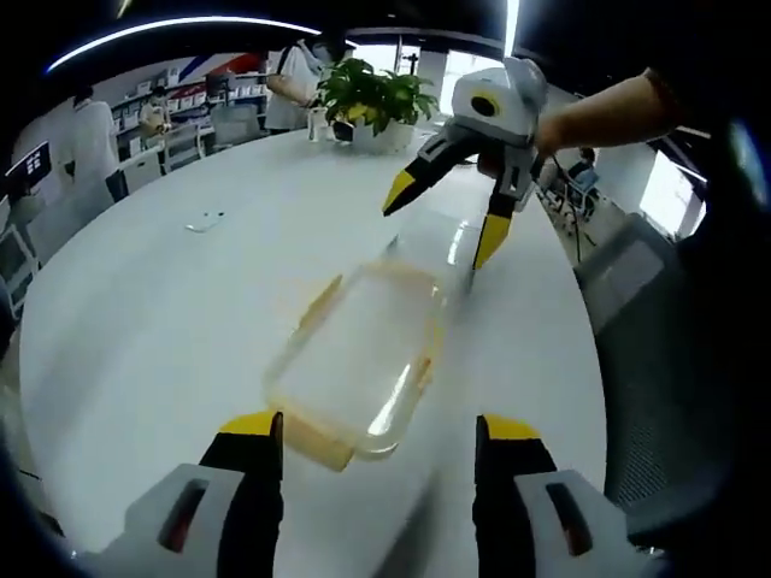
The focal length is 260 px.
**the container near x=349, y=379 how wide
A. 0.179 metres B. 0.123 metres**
B.

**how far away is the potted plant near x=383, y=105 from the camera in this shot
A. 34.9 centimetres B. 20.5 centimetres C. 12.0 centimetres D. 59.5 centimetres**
D.

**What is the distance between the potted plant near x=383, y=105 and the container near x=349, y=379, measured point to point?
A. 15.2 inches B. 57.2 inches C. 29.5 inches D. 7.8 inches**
C.

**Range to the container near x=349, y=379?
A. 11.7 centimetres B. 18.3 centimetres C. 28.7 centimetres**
B.

